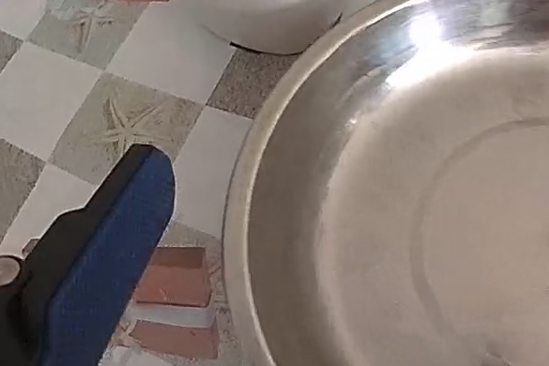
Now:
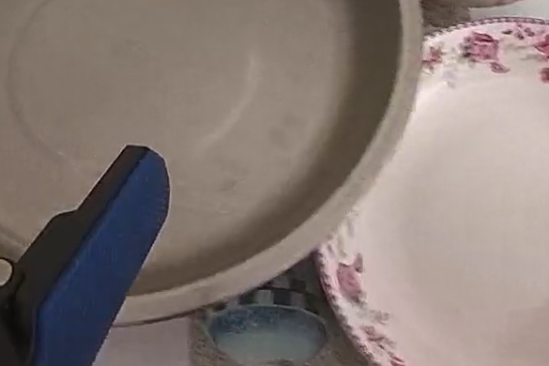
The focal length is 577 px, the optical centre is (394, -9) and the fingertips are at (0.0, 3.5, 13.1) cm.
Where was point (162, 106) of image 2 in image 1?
out of view
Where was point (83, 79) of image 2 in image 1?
[514, 264]
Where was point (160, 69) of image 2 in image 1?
out of view
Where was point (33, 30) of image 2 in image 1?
[443, 188]
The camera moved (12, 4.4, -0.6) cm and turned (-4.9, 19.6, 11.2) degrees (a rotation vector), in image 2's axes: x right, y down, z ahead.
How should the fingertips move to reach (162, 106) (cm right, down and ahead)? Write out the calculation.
In image 1: out of view, so can't triangulate
Depth by eye ~ 21.0 cm
Right of the camera ~ -9.1 cm
Down from the camera ~ 4.5 cm
Offset = (right, down, depth) - fingertips = (-9.1, 4.5, 21.0) - (0.0, 3.5, 13.1) = (-9.1, 1.0, 7.9) cm
Would closing now pinch that exact spot? no
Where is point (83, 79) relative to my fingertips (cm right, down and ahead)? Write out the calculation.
In image 1: (514, 264)
Lens distortion: too large to triangulate
Depth by eye ~ 21.2 cm
Right of the camera ~ -12.9 cm
Down from the camera ~ 3.6 cm
Offset = (right, down, depth) - fingertips = (-12.9, 3.6, 21.2) - (0.0, 3.5, 13.1) = (-12.9, 0.1, 8.1) cm
Would closing now pinch that exact spot? no
